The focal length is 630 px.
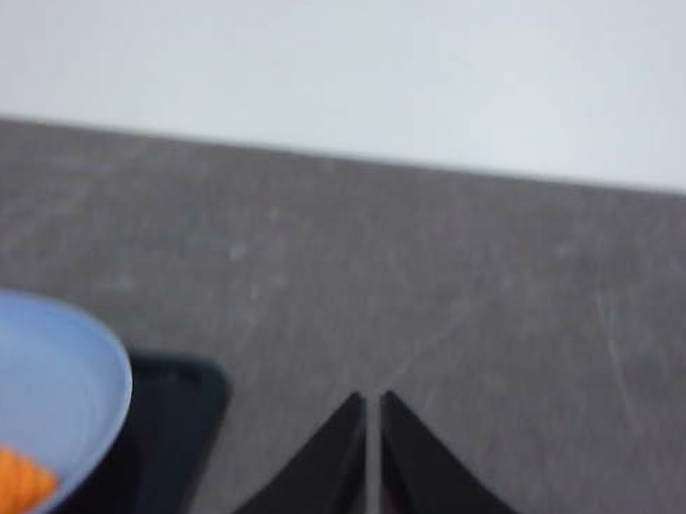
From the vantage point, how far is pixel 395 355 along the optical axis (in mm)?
385

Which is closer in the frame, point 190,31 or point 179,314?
point 179,314

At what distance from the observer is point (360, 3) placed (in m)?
0.656

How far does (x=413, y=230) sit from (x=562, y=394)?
22.8cm

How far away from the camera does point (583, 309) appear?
45.9 cm

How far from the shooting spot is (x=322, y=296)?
0.441 m

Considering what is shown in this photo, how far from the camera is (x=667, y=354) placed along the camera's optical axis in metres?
0.418

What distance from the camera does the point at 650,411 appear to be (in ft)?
1.187

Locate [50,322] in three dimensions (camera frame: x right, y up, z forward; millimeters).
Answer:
(-155, -35, 344)

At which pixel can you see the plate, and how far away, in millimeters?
(36, 358), 335 millimeters

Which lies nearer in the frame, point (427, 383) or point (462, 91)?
point (427, 383)

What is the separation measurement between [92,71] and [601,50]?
1.805ft

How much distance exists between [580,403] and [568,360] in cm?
4.3

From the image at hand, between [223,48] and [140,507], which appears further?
[223,48]

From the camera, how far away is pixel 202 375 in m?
0.341

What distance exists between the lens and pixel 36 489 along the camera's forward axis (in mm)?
235

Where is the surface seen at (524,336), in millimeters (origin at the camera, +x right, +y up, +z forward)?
(123, -54, 419)

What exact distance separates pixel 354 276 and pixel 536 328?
13.6 cm
